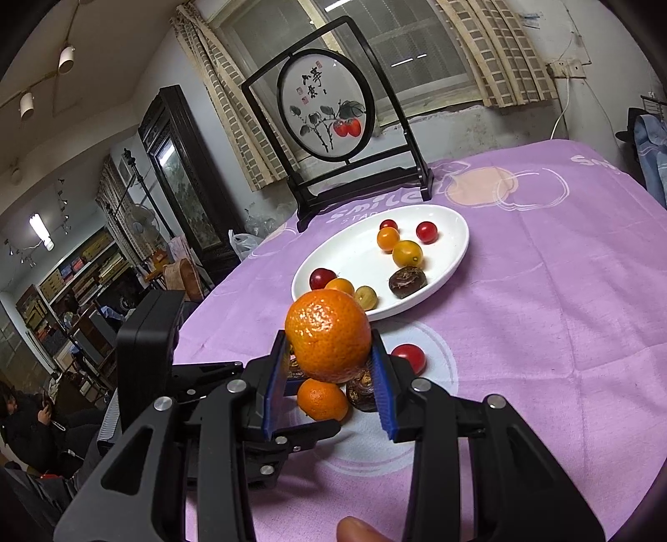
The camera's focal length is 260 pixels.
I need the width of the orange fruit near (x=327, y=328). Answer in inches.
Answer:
1.4 inches
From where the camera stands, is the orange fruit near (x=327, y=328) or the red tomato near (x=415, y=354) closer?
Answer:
The orange fruit
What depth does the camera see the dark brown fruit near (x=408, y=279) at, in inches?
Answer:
10.3 inches
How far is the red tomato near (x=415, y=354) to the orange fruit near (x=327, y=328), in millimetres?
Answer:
123 millimetres
